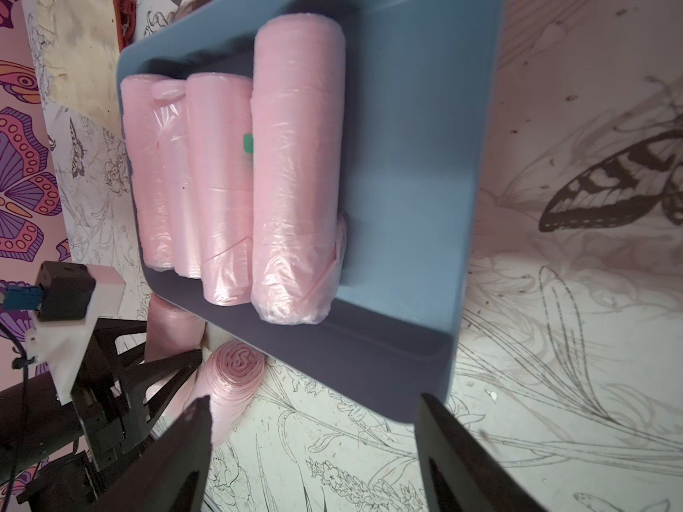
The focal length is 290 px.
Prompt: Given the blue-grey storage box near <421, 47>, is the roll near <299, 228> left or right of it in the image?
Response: Left.

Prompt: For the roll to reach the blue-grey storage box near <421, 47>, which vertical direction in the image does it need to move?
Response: Up.

